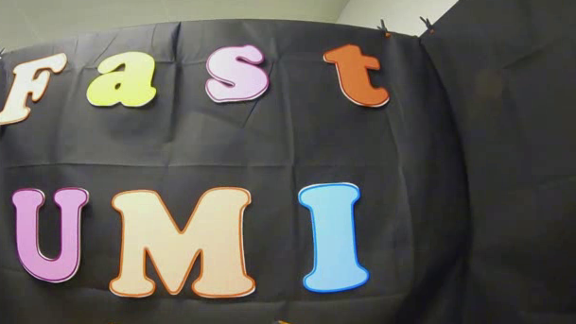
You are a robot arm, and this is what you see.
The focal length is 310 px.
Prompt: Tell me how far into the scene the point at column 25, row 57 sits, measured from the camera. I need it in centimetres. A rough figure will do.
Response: 80 centimeters

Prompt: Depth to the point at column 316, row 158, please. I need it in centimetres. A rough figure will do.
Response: 82 centimeters

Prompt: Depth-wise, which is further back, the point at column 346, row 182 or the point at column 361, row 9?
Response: The point at column 361, row 9

